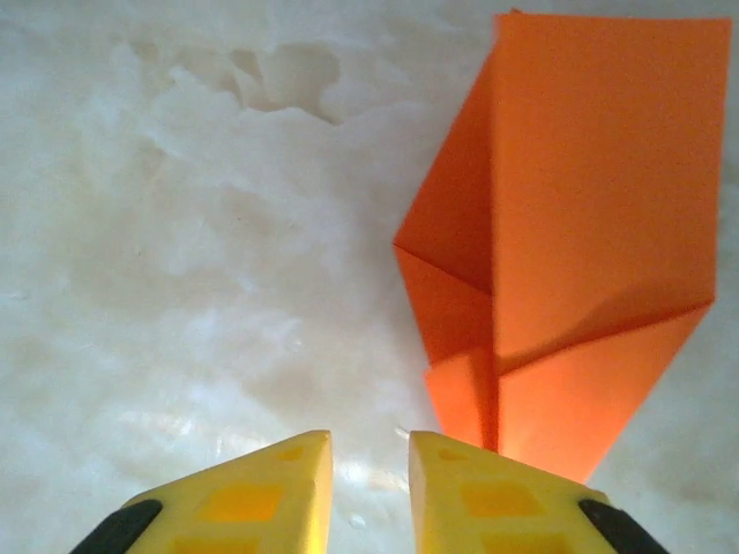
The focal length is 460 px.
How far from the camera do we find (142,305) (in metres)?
0.173

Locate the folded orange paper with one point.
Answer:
[577,231]

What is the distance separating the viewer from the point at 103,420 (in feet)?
0.576

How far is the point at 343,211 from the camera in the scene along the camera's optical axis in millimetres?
170

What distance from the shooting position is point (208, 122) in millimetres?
168

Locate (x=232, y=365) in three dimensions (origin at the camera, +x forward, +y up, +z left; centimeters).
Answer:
(17.4, -3.2, 5.2)

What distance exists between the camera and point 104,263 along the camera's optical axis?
0.172 metres

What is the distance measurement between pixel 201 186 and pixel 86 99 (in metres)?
0.054

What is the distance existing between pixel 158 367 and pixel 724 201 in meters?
0.223

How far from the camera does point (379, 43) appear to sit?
0.166 metres

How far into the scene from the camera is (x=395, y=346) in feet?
0.566

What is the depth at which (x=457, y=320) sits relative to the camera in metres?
0.170

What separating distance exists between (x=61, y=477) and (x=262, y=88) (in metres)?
0.170

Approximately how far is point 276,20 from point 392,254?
0.096 m

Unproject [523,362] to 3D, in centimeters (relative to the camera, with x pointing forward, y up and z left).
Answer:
(14.7, -2.6, -5.0)
